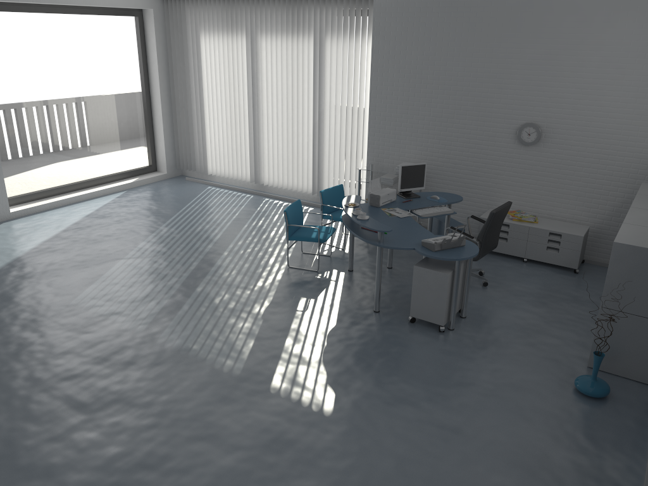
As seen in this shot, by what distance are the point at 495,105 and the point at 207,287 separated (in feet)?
13.8

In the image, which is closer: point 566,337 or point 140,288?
point 566,337

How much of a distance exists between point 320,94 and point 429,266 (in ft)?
13.9

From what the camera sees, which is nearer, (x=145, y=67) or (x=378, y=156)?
(x=378, y=156)

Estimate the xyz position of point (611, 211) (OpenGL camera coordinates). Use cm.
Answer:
(344, 38, -670)

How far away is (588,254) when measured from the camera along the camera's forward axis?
6.99 metres

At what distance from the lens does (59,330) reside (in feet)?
17.2

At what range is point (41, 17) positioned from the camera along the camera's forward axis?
833 centimetres

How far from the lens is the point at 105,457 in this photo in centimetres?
370

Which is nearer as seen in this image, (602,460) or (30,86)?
(602,460)

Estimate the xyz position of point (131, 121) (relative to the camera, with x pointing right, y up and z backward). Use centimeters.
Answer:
(-345, 217, -1006)

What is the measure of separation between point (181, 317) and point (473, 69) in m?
4.69

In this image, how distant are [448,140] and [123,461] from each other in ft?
18.5

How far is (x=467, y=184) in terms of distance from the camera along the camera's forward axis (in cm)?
759

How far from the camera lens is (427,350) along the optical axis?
5021 millimetres

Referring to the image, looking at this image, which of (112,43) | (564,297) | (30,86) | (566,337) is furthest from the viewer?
(112,43)

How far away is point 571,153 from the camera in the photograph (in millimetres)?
6761

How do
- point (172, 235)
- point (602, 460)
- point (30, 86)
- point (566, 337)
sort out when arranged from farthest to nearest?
point (30, 86) > point (172, 235) > point (566, 337) > point (602, 460)

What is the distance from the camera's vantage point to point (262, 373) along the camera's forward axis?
4638 millimetres

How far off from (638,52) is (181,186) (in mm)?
7251

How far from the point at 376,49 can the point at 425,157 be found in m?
1.63

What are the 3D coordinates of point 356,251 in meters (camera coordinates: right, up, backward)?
(0.42, -0.11, -7.25)

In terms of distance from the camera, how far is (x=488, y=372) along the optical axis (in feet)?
15.4
